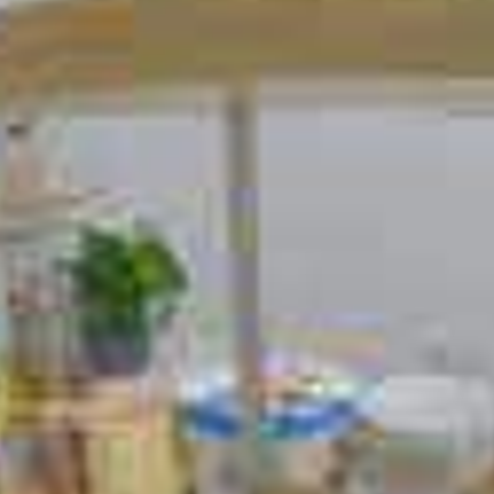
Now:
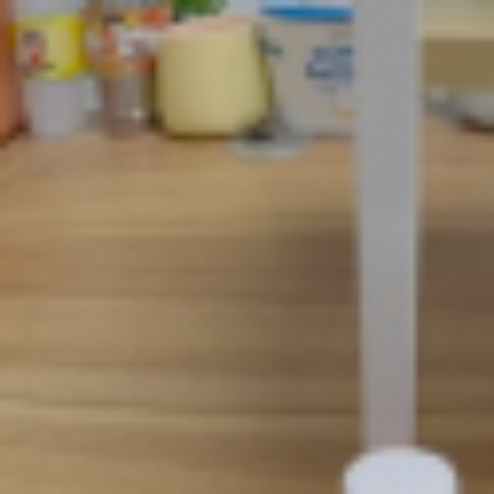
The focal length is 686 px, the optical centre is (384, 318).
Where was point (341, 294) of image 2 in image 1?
out of view
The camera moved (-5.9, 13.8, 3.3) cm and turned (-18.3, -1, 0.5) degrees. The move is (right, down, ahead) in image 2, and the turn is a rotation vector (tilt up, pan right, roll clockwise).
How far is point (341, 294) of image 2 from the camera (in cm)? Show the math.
In image 1: out of view, so can't triangulate
Estimated depth ≈ 33.7 cm
